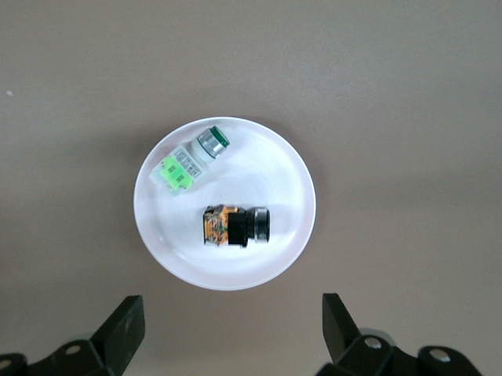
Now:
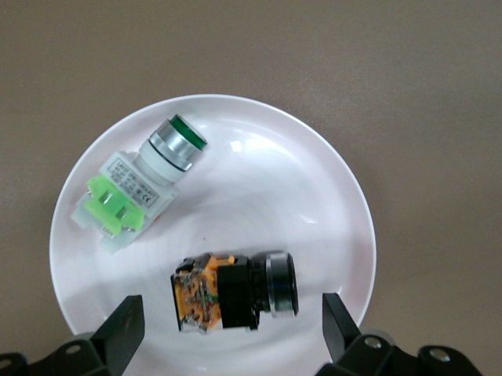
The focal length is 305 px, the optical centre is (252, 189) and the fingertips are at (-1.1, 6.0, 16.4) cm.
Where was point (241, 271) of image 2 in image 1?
[240, 216]
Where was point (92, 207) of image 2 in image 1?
[163, 173]
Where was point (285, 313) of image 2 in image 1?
[262, 241]
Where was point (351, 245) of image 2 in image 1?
[302, 208]
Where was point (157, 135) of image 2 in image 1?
[202, 137]
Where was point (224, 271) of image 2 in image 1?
[232, 215]
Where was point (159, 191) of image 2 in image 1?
[201, 169]
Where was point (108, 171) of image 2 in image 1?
[175, 155]
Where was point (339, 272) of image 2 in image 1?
[294, 222]
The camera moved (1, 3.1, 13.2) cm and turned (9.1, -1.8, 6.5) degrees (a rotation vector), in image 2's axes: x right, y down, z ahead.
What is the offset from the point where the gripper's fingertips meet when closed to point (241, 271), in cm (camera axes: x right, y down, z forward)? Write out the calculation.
Match in image 1: (240, 216)
Lens distortion: small, but the parallax is too slight for a reliable depth
Depth by eye ≈ 16.8 cm
Right of the camera = (x - centre x) · depth / focal length = (241 - 252) · 16.8 / 305 = -0.6 cm
Down from the camera = (y - centre y) · depth / focal length = (271 - 189) · 16.8 / 305 = 4.5 cm
Offset = (right, down, depth) - fingertips = (-0.6, 4.5, 16.8) - (-1.1, 6.0, 16.4) = (0.5, -1.5, 0.4) cm
Between the fingers? maybe
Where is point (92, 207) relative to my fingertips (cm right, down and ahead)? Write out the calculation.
Match in image 1: (163, 173)
Lens distortion: small
With the camera's turn undone = (163, 173) rotated by (-9.1, 1.8, -6.5) degrees = (174, 231)
Parallax in x = 174 - 92 = 82 px
Pixels from centre = 174 - 252 = -78 px
Depth = (focal length · move right - pixels from centre · move ahead) / parallax = (305 · 1 - (-78) · 13.2) / 82 = (305 - (-1029.6)) / 82 = 1334.6 / 82 = 16.3 cm
Right of the camera ≈ -8.7 cm
Down from the camera ≈ 1.0 cm
Offset = (right, down, depth) - fingertips = (-8.7, 1.0, 16.3) - (-1.1, 6.0, 16.4) = (-7.6, -5.0, -0.1) cm
Between the fingers? no
